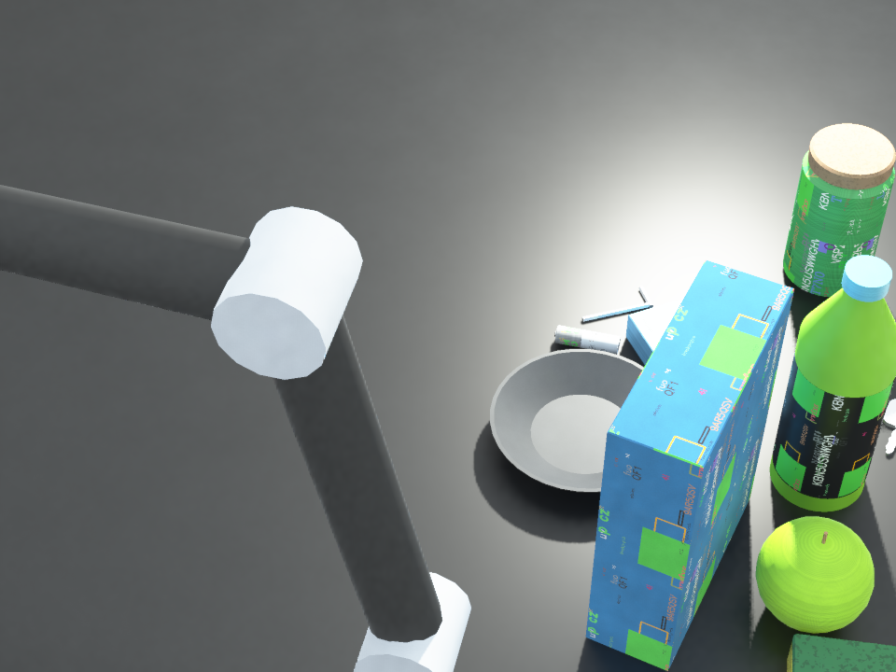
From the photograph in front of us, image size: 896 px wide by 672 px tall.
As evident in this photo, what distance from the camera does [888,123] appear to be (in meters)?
1.483

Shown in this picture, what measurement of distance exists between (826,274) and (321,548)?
1.523 feet

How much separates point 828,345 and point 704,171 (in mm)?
395

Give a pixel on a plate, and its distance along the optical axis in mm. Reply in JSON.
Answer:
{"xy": [562, 414], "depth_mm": 1236}

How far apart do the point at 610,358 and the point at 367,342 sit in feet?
0.637

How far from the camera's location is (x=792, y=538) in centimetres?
107.7

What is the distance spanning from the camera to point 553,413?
4.060 feet

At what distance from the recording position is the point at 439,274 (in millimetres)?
1348

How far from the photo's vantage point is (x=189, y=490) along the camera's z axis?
1192 mm

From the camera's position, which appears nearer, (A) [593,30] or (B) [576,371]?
(B) [576,371]

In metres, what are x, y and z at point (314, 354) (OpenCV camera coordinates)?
(-0.061, 0.008, 0.741)

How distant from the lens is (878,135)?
126.4 centimetres

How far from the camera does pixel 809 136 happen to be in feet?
4.823

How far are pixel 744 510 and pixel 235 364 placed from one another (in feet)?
1.335

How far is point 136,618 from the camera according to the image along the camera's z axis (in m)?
1.115

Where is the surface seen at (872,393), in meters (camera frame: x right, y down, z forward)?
(0.283, 0.038, 1.087)

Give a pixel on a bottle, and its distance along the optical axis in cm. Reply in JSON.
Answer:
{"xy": [837, 392], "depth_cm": 108.6}

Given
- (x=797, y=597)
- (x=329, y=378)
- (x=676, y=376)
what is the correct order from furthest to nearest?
(x=797, y=597) > (x=676, y=376) > (x=329, y=378)
